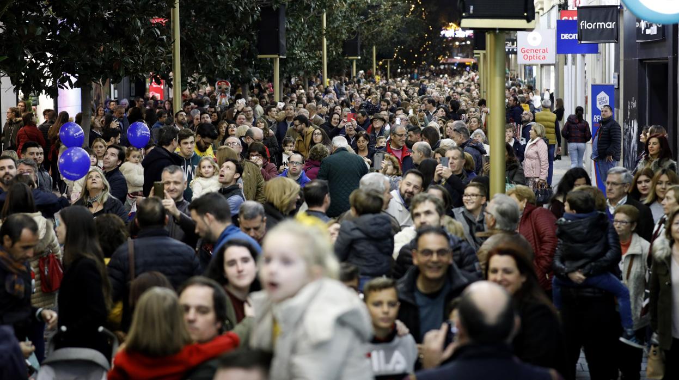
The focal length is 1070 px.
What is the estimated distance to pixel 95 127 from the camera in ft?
66.5

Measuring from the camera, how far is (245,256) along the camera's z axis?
608 centimetres

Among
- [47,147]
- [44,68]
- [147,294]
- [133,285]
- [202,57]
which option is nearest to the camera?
[147,294]

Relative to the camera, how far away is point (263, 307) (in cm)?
417

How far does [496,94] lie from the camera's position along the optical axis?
8.51 meters

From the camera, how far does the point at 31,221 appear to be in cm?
693

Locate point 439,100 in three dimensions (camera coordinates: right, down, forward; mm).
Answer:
(3181, -2826, 33875)

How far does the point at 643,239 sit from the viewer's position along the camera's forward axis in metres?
8.61

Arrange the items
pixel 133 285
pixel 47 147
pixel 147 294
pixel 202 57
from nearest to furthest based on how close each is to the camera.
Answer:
1. pixel 147 294
2. pixel 133 285
3. pixel 47 147
4. pixel 202 57

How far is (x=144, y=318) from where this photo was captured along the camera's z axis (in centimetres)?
490

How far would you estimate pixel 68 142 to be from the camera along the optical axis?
15.6 m

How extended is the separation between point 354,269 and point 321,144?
25.8 ft

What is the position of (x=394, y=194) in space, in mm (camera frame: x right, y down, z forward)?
(509, 38, 9883)

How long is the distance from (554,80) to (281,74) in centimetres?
1325

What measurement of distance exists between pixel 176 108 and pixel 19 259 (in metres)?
13.9

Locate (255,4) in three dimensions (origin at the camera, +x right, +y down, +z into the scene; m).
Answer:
(-2.07, -4.55, 26.17)

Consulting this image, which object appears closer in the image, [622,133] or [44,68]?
[44,68]

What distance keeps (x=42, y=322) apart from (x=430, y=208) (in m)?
2.79

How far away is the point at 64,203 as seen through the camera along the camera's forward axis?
10602 mm

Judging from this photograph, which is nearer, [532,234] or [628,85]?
[532,234]

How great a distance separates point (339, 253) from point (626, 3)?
12.5 ft

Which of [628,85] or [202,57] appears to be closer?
[628,85]

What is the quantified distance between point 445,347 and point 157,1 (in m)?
14.4
